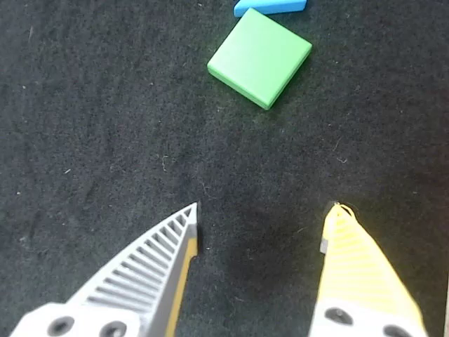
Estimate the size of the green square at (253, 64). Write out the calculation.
Actual size ≈ 3.6 cm
Edge pixels: (237, 90), (280, 25)
Apparent size = √((280 − 237)² + (90 − 25)²) = 78 px
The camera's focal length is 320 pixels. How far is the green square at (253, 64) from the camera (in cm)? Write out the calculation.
Depth = focal length × actual size / apparent size = 320 × 3.6 / 78 = 14.8 cm
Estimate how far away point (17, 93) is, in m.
0.169
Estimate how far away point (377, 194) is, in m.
0.141
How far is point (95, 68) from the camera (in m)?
0.166
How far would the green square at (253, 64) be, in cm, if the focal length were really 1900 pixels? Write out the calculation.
Depth = focal length × actual size / apparent size = 1900 × 3.6 / 78 = 87.7 cm
